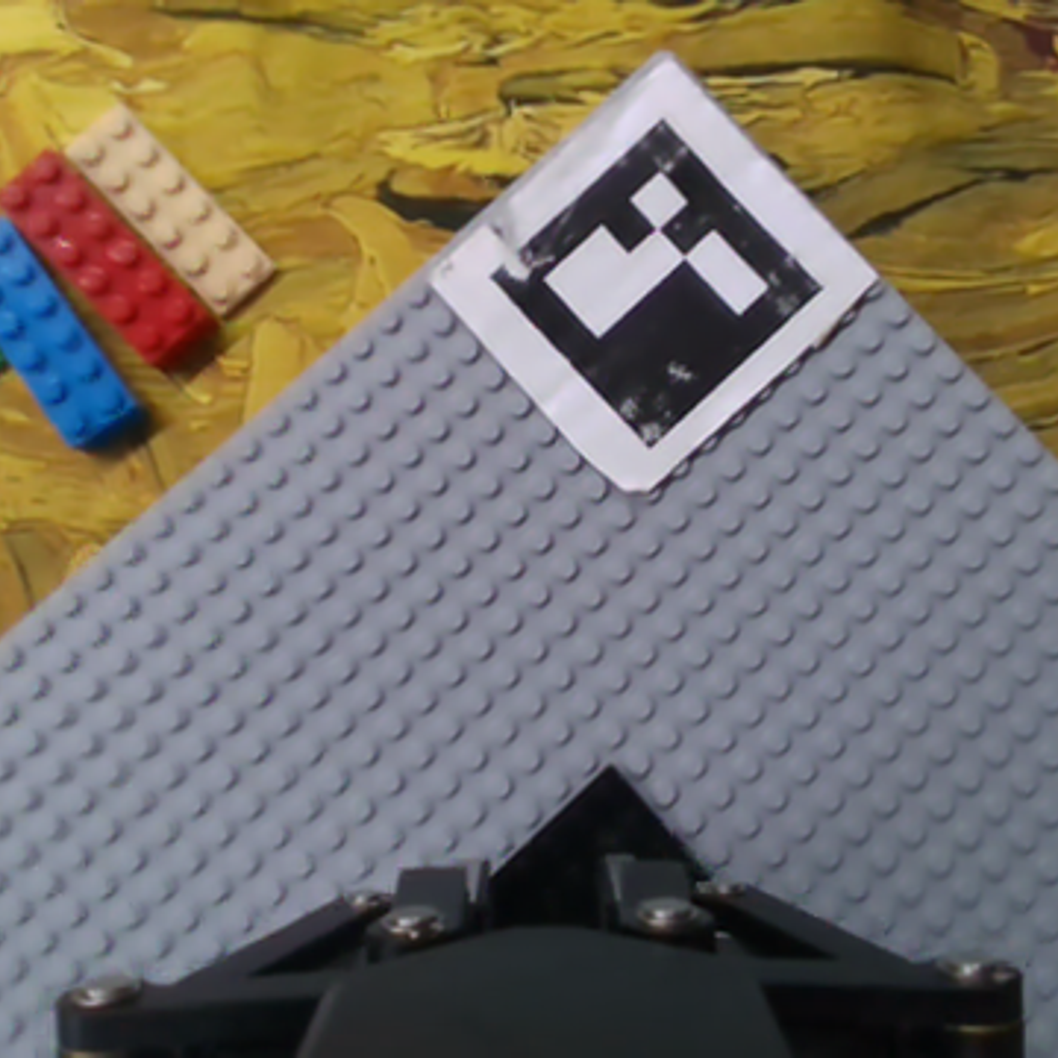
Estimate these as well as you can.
[request] Depth of the blue brick at [80, 395] from the viewer?
[reply] approx. 0.273 meters
[request] Can you estimate how wide the black-and-white square marker at [650, 277] actually is?
[reply] approx. 0.071 meters
